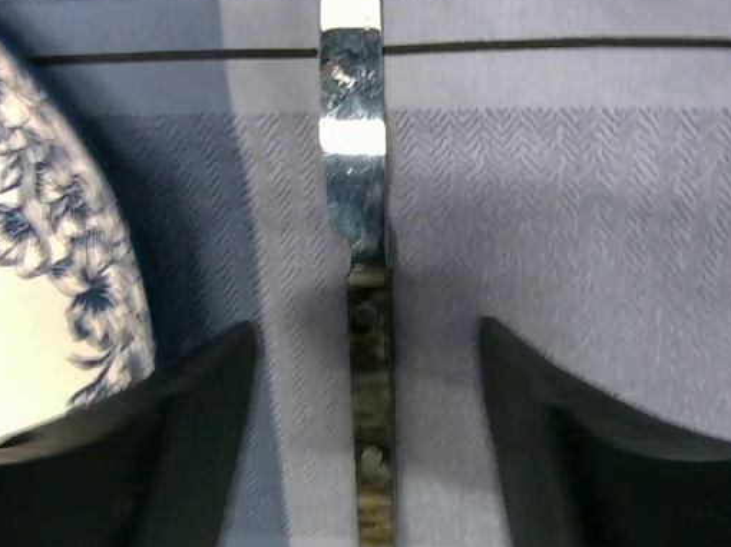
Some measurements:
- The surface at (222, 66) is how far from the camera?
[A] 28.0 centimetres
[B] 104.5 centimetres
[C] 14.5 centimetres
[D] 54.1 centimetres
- [C]
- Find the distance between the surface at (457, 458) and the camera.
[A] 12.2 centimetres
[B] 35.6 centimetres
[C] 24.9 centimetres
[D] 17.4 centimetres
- [D]
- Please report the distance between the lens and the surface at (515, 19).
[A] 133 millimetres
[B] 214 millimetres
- [A]
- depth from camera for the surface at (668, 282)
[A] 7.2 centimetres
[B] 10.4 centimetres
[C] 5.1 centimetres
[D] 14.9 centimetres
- [D]
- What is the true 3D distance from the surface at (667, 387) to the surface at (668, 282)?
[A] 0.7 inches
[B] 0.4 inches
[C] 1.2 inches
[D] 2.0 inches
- [C]
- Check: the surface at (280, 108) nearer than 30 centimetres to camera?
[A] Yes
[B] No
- [A]
